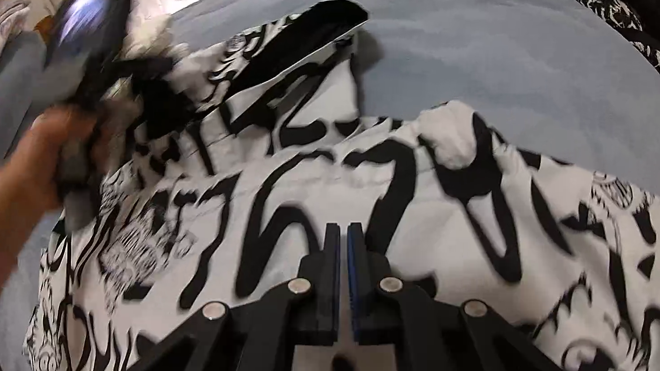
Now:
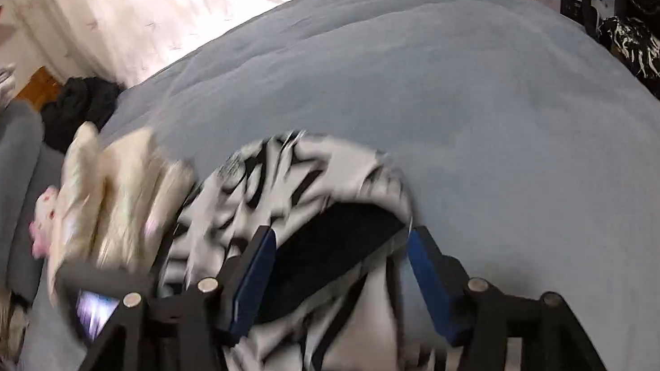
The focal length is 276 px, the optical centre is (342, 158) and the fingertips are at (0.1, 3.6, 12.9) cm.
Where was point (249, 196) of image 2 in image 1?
[246, 52]
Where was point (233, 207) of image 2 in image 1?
[231, 60]
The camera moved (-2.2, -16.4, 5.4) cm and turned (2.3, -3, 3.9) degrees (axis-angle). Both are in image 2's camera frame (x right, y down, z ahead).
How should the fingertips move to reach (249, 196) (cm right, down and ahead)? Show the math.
Match in image 1: (246, 52)
Lens distortion: too large to triangulate
Depth by eye ≈ 28.6 cm
Right of the camera ≈ -10.1 cm
Down from the camera ≈ 4.2 cm
From the fingertips = (right, down, depth) − fingertips = (-10.1, 4.2, 28.6) − (0.1, 3.6, 12.9) = (-10.2, 0.6, 15.7) cm
Would closing now pinch that exact spot? no
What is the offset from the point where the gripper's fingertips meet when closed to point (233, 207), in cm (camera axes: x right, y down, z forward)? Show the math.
Match in image 1: (231, 60)
Lens distortion: too large to triangulate
Depth by eye ≈ 28.6 cm
Right of the camera ≈ -12.1 cm
Down from the camera ≈ 5.5 cm
From the fingertips = (right, down, depth) − fingertips = (-12.1, 5.5, 28.6) − (0.1, 3.6, 12.9) = (-12.2, 1.9, 15.7) cm
Would closing now pinch that exact spot? no
